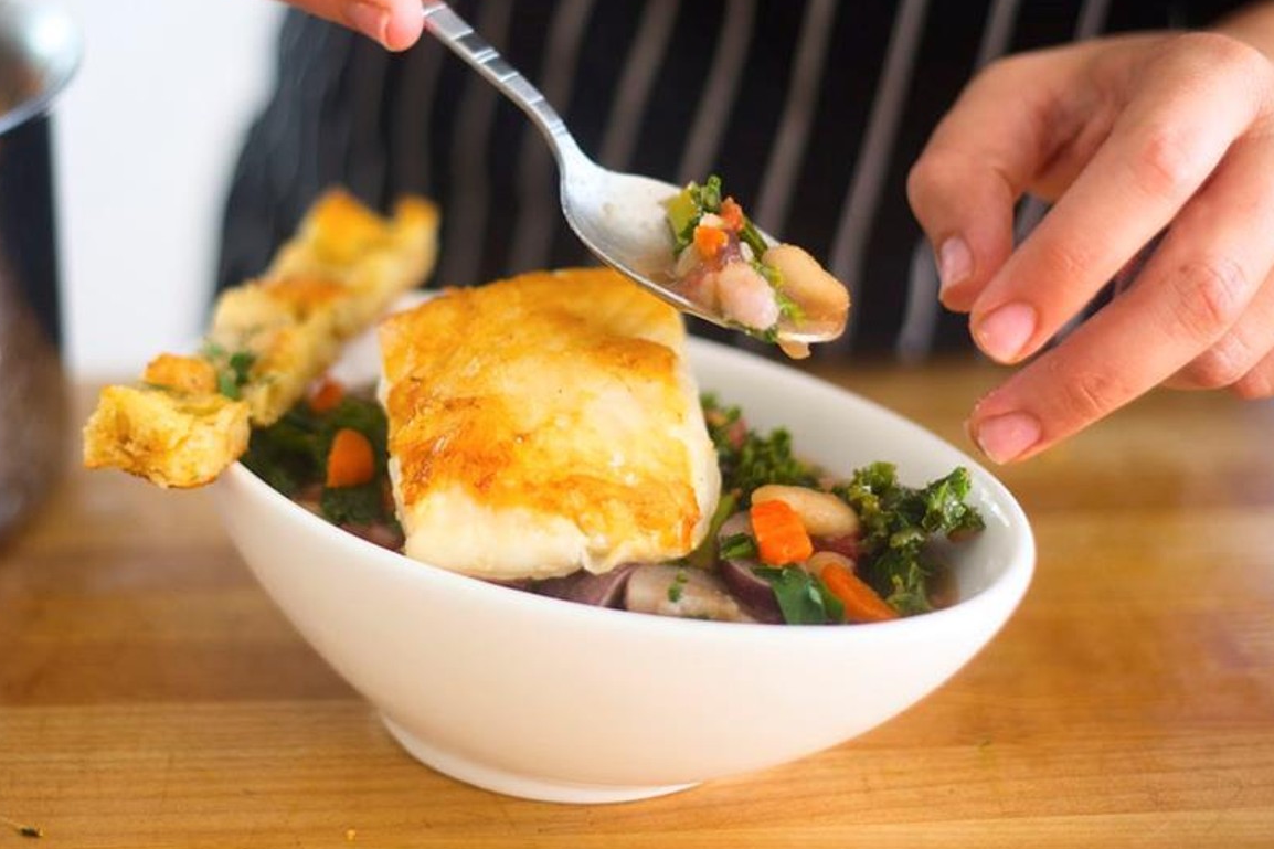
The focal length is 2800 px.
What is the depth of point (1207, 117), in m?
0.619
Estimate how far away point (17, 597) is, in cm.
71.5
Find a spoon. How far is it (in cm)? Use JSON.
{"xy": [584, 182], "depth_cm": 65.0}
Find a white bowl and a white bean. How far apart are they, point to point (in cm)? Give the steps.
White bowl: pixel (626, 662), depth ~ 57.0 cm
White bean: pixel (813, 509), depth ~ 61.9 cm
Difference across the image ~ 5.2 cm
Depth difference = 61.9 - 57.0 = 4.9 cm
Straight-line distance = sqrt(difference across the image**2 + depth difference**2) = sqrt(5.2**2 + 4.9**2) = 7.1 cm
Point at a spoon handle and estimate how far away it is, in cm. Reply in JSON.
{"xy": [457, 33], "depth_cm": 64.2}
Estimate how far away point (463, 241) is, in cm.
92.3
